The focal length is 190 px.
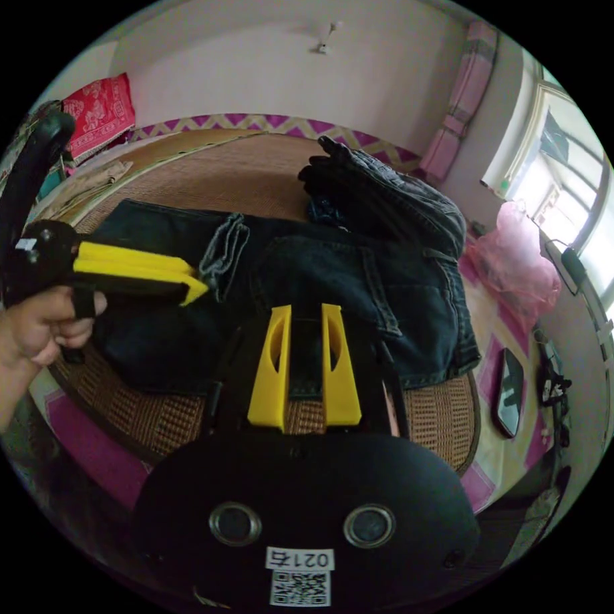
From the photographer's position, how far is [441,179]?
1.029m

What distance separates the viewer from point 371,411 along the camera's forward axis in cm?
6.1

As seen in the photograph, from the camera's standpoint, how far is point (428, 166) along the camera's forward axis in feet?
3.418

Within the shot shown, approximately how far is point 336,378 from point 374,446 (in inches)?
1.27

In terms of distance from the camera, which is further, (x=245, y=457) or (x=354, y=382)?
(x=354, y=382)

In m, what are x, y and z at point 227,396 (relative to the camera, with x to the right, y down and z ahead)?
(-0.031, 0.035, 0.065)

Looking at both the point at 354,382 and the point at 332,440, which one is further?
the point at 354,382

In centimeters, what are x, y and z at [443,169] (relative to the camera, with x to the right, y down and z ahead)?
(104.7, -105.6, 98.1)

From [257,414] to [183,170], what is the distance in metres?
0.691

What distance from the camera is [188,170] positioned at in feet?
1.362

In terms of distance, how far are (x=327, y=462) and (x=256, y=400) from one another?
0.035m

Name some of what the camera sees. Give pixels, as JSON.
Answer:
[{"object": "pink plastic bag", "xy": [516, 256]}, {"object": "blue jeans", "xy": [359, 295]}, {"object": "woven mat", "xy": [240, 170]}]

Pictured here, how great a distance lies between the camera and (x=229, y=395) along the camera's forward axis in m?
0.066

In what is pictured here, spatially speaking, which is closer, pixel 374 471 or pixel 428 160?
pixel 374 471

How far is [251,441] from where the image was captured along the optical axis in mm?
47

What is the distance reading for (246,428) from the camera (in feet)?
0.186

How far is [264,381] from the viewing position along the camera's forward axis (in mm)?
72

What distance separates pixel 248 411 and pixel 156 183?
62.0 cm
